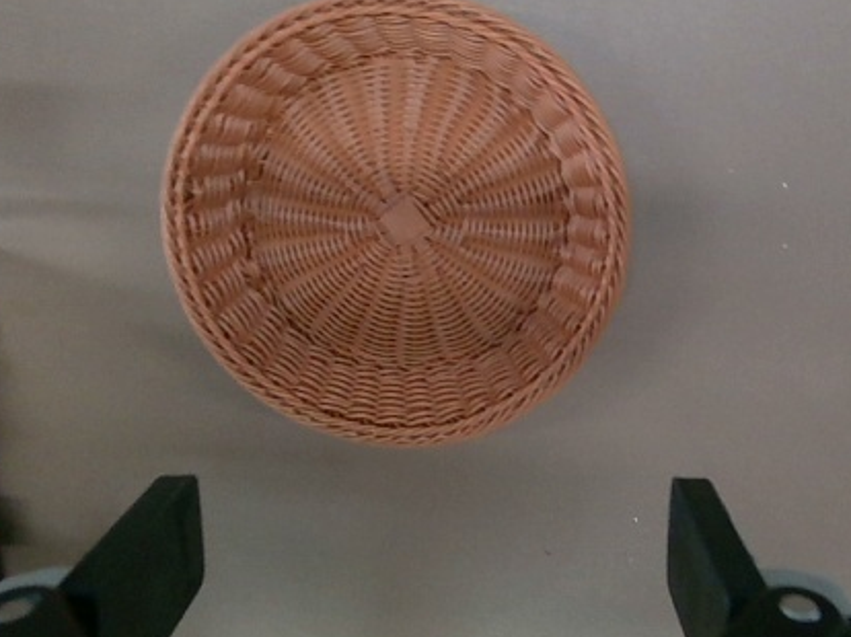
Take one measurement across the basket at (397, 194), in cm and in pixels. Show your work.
Actual size ≈ 28.9 cm
Opposite edges: (165, 216), (627, 216)
Apparent size = 627 − 165 = 462 px
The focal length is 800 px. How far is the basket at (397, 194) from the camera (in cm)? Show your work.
Depth = focal length × actual size / apparent size = 800 × 28.9 / 462 = 50.0 cm
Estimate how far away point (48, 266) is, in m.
0.567
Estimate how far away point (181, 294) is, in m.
0.510
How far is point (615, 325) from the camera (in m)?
0.572
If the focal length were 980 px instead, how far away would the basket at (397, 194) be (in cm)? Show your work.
Depth = focal length × actual size / apparent size = 980 × 28.9 / 462 = 61.3 cm
